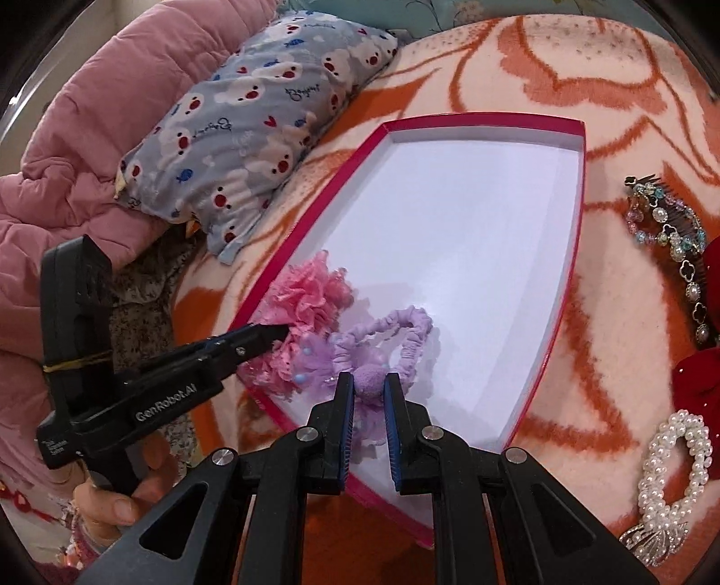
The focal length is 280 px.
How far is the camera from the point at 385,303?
0.17 m

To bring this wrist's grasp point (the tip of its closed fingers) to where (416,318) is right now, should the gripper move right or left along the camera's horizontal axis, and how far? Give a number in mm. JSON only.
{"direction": "right", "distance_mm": 27}

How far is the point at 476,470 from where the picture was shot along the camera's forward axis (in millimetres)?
64

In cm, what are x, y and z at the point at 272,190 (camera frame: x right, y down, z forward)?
(-13.4, -17.3, 36.6)

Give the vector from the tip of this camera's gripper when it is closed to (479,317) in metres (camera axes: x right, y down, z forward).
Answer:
(0.061, -0.031, 0.011)

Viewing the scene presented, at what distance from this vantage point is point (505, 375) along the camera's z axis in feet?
0.40

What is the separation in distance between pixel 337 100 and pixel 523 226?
0.39 meters

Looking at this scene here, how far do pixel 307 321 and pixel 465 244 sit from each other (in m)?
0.11

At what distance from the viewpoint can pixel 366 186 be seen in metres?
0.25

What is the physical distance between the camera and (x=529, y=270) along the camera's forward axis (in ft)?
0.45

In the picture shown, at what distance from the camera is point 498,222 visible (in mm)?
160

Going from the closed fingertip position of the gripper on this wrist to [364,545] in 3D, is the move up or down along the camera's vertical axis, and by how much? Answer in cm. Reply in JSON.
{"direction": "down", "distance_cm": 9.7}

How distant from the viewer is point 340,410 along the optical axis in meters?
0.09

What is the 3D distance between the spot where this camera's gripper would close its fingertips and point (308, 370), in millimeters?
32

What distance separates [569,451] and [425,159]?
9.68 inches

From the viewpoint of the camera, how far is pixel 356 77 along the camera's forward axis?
356 millimetres

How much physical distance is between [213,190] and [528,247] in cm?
37.5

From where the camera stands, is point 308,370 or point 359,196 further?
point 359,196

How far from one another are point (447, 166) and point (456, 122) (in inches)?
2.03

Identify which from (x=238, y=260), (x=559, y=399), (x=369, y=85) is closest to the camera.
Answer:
(x=559, y=399)

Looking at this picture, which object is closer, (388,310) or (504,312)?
(504,312)

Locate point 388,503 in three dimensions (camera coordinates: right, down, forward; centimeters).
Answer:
(1.2, 9.9, 11.5)

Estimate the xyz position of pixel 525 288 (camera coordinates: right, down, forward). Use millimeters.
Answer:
(88, -11, 134)

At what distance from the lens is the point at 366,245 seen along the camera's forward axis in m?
0.21

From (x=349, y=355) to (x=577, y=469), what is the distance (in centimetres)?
13.3

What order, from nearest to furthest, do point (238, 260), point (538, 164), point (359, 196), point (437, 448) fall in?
point (437, 448) < point (538, 164) < point (359, 196) < point (238, 260)

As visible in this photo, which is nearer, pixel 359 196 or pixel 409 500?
pixel 409 500
